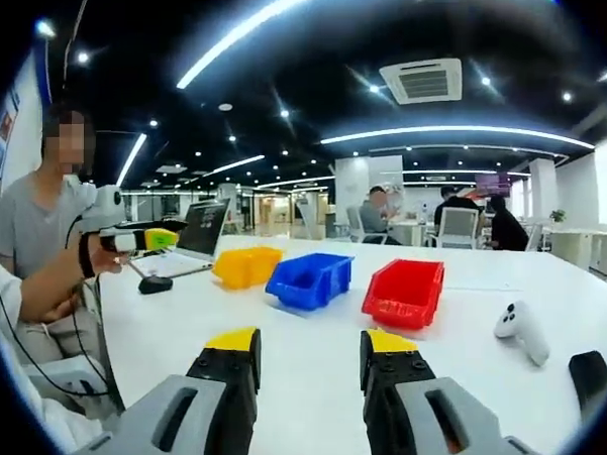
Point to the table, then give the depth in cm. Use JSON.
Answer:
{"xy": [315, 355], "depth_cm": 24.0}

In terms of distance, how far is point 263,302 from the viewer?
41.9 cm

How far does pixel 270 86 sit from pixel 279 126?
1.208 meters

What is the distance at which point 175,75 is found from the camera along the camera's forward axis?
5.825ft

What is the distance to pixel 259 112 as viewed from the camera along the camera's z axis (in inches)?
120.75

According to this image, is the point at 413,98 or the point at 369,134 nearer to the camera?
the point at 413,98

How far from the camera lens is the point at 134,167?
4.030 metres

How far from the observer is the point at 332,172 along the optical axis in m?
5.302

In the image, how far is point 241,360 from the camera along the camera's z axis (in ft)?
0.239

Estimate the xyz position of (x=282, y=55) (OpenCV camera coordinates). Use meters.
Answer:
(-0.255, -1.929, 1.805)

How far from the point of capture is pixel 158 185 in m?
4.557

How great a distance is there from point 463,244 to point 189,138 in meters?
4.865

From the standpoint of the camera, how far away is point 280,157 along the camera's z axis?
4977 millimetres

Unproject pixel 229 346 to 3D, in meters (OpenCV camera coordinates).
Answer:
(-0.034, 0.055, 0.083)

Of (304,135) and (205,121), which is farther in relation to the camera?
(304,135)

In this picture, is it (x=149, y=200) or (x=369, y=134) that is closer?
(x=369, y=134)

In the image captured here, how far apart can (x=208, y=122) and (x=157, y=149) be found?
1.655 m

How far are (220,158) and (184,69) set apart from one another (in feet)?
10.181
